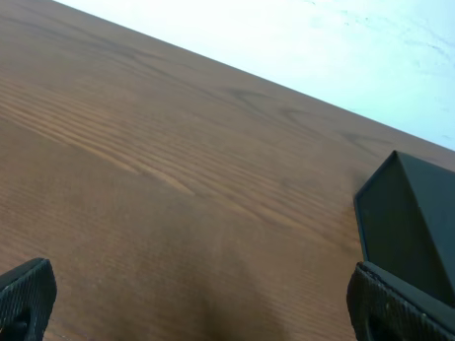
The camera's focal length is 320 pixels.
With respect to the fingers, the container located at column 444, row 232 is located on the right.
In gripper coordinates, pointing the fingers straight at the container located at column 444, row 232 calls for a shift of 0.201 m right and 0.092 m down.
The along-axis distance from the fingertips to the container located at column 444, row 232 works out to 0.139 m.
